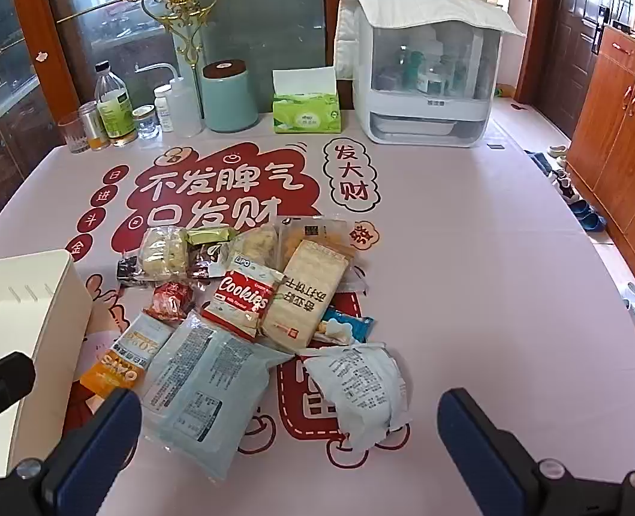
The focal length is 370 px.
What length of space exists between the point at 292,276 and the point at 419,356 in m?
0.156

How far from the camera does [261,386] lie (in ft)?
1.051

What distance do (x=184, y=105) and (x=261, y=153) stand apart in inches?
7.83

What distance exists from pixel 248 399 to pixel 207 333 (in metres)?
0.082

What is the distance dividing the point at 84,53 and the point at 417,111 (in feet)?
2.364

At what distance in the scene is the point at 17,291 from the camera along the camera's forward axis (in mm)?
387

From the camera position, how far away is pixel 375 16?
1.492 ft

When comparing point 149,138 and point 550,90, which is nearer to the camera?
point 149,138

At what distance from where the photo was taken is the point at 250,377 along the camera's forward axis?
0.319 meters

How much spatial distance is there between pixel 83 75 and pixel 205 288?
65.9 cm

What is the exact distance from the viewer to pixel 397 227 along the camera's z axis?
491mm

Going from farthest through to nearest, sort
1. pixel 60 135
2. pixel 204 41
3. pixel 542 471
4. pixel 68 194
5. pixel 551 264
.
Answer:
pixel 60 135 → pixel 204 41 → pixel 68 194 → pixel 551 264 → pixel 542 471

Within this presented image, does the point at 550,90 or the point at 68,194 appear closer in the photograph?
the point at 68,194

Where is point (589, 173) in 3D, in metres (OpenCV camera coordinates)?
(1.498, -0.489, 1.575)

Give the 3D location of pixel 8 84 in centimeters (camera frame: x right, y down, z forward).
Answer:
(-78.0, -47.8, 61.7)

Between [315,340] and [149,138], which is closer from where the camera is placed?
[315,340]

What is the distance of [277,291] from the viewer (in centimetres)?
37.3

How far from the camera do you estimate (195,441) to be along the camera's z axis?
0.889 ft

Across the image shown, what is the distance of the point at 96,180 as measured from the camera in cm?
60.0

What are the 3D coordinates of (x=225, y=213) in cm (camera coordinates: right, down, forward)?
(-13.2, -6.5, 51.3)

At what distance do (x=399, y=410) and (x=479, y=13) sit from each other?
593 mm

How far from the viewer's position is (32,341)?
1.165 feet

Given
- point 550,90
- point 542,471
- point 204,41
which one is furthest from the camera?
point 550,90
